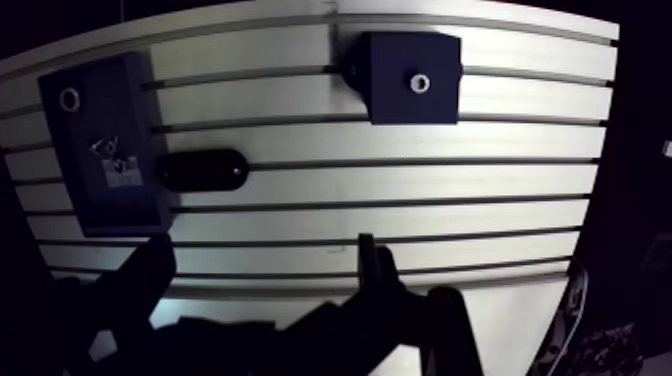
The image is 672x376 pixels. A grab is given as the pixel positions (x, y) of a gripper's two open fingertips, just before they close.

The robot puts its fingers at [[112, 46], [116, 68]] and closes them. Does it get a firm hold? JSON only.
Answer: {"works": true}

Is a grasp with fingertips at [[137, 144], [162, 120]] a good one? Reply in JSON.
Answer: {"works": true}

